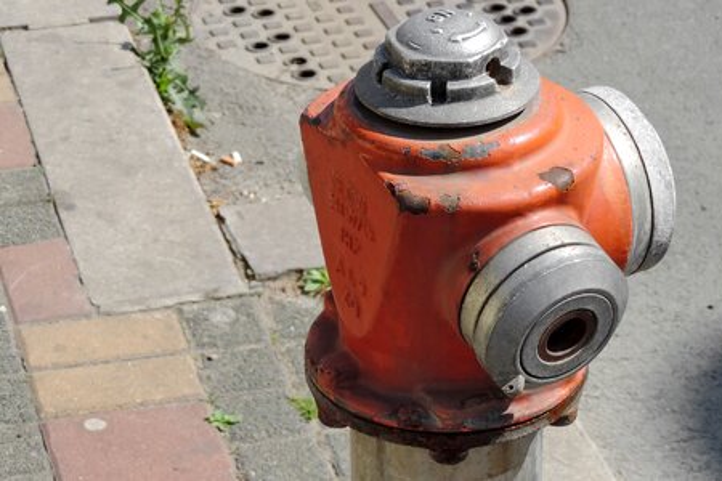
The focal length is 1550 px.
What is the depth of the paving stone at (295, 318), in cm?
359.0
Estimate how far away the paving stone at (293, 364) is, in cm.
345.3
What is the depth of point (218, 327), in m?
3.545
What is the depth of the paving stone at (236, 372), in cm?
341.8
